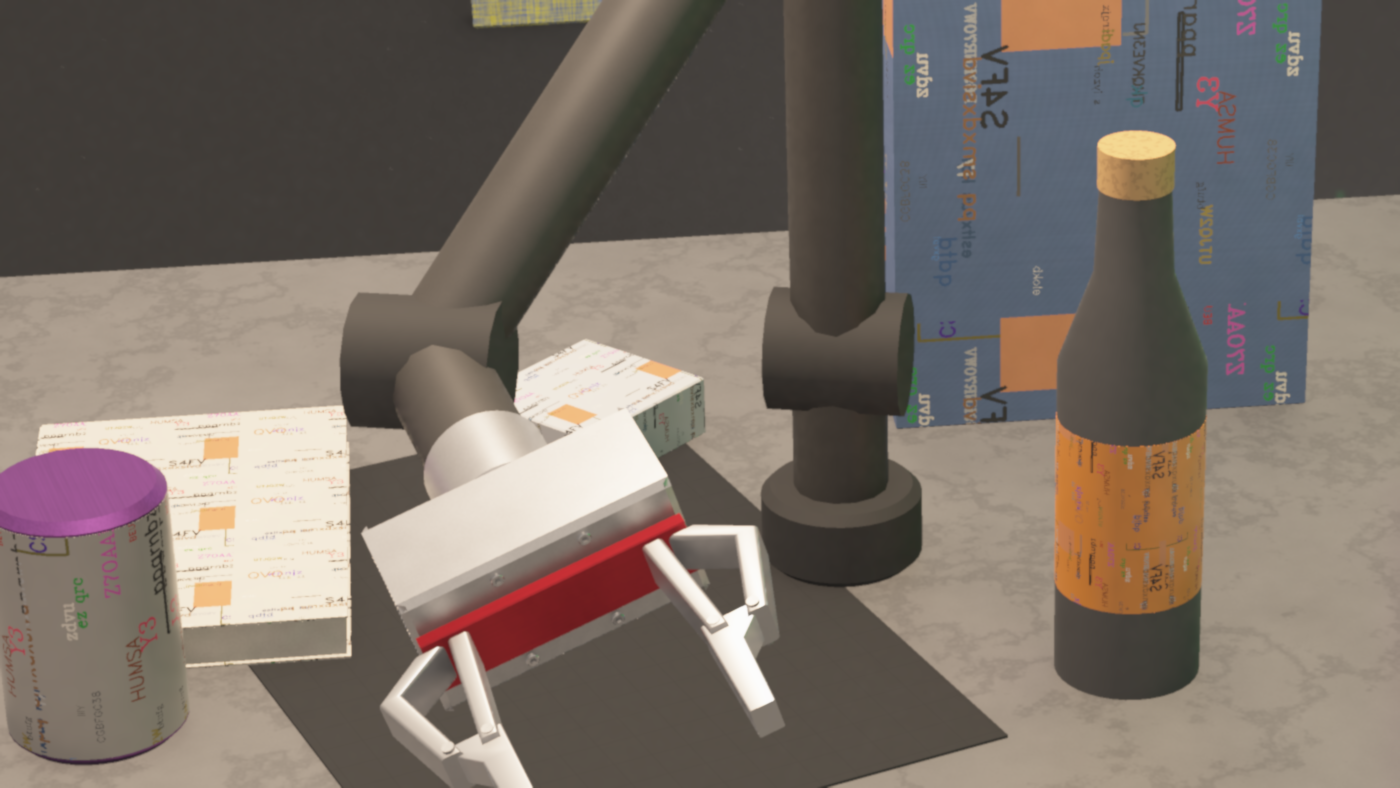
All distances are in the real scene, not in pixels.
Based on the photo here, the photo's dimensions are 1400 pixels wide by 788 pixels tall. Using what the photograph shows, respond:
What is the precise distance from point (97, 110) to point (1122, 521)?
2655mm

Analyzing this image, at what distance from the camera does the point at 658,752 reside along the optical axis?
153.6cm

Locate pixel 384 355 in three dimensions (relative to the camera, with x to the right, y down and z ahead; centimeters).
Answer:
(-12.1, -1.5, 146.9)

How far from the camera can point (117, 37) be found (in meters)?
4.241

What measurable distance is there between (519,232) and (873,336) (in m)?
0.200

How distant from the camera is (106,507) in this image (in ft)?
4.942

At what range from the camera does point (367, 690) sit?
5.212 ft

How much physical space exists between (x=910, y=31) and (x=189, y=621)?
41.6cm

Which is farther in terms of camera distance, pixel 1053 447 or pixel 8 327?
pixel 8 327

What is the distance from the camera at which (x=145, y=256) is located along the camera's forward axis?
3.677m

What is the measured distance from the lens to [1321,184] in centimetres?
375.1

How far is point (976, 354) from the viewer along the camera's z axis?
178.6 cm

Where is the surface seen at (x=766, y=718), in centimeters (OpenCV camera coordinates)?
(2.2, 10.9, 129.0)

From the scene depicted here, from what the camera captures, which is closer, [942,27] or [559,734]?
[559,734]

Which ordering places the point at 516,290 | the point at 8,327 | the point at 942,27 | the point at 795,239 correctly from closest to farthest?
1. the point at 516,290
2. the point at 795,239
3. the point at 942,27
4. the point at 8,327

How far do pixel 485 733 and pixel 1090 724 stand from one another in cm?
33.2

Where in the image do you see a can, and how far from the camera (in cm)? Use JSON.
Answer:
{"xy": [89, 607], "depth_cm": 150.9}

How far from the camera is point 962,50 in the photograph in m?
1.722
